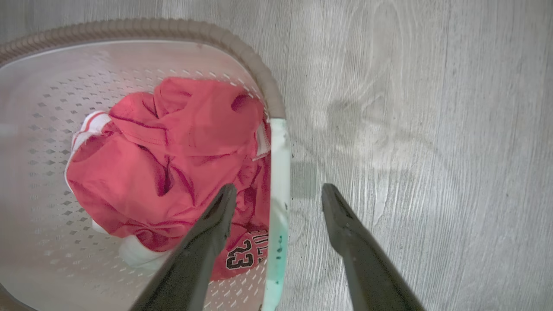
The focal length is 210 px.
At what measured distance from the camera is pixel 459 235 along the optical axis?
0.815 feet

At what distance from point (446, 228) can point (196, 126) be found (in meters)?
0.311

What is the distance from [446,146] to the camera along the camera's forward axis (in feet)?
0.828

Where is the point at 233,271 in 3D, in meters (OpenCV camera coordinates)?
(-0.043, 0.122, 0.218)

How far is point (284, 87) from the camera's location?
285 millimetres

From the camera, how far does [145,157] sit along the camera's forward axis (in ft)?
0.751

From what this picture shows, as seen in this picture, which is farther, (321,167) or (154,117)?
(321,167)

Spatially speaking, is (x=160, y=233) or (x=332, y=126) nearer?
(x=160, y=233)

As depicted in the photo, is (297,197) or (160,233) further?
(297,197)

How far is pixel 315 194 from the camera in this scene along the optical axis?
0.920 ft

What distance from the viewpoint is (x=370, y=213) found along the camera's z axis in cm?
26.7

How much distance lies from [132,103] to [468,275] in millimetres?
438

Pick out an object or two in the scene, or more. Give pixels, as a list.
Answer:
- handle (280, 163)

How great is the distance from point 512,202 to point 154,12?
548 millimetres

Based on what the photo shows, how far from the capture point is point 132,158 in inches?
9.01

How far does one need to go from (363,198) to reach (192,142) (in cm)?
21.3

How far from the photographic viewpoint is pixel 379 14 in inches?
10.37

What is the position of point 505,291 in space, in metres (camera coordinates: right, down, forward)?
(0.279, 0.167, 0.236)
